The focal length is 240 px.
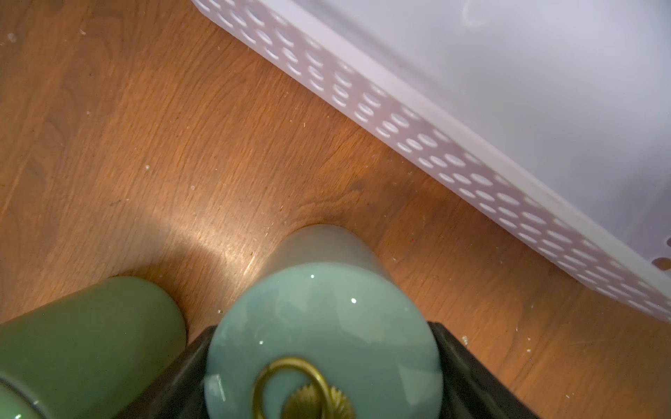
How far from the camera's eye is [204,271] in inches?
6.22

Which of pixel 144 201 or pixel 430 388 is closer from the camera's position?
pixel 430 388

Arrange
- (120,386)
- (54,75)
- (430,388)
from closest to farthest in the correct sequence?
(430,388), (120,386), (54,75)

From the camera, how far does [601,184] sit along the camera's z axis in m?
0.155

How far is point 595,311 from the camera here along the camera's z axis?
164 mm

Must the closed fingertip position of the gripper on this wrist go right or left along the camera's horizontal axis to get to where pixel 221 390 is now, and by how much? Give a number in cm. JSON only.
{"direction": "left", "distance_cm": 3.2}

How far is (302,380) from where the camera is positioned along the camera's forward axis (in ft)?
0.224

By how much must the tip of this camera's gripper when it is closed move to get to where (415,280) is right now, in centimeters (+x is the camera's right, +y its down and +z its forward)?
(6.1, -0.3, 6.6)

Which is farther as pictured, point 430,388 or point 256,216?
point 256,216

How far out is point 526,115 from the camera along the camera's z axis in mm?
151

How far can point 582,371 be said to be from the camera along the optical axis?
0.551 ft

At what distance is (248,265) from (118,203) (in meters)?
0.092

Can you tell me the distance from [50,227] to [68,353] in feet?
0.338

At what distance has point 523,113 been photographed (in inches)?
5.93

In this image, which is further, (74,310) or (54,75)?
(54,75)

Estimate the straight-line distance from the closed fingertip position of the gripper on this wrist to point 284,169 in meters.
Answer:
0.097

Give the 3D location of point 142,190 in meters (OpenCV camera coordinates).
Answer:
(-0.118, -0.009, 0.153)

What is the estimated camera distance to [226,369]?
0.071 meters

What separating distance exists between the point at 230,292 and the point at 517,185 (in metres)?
0.163

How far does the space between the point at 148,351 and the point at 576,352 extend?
0.278 metres

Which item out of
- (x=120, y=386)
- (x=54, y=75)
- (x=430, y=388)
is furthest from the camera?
(x=54, y=75)

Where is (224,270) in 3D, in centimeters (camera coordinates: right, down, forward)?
(-6.7, 4.0, 15.8)

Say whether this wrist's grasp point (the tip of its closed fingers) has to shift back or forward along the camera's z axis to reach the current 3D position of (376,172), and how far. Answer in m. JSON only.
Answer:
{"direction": "forward", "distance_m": 0.059}

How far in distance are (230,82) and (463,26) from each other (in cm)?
14.9

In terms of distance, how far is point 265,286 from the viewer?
0.241 ft

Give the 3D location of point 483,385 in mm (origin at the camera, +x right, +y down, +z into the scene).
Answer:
(44, 47, 65)

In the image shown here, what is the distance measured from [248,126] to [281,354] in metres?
0.125
